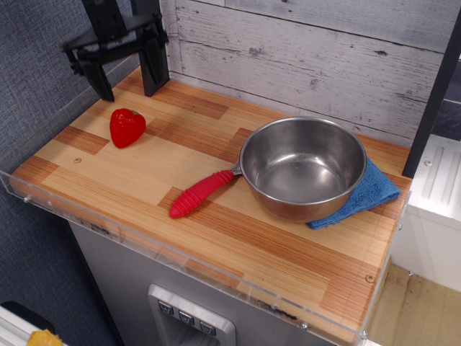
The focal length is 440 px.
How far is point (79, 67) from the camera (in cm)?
43.3
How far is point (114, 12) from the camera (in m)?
0.40
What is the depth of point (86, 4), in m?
0.39
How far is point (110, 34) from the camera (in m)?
0.42
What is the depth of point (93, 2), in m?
0.39
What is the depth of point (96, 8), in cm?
39.7
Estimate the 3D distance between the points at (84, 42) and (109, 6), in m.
0.04
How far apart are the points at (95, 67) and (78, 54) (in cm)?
2.0
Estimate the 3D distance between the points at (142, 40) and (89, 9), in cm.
6.1
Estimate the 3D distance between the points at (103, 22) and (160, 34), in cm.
5.8
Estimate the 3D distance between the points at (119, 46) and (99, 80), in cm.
4.0
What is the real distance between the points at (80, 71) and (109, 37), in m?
0.05
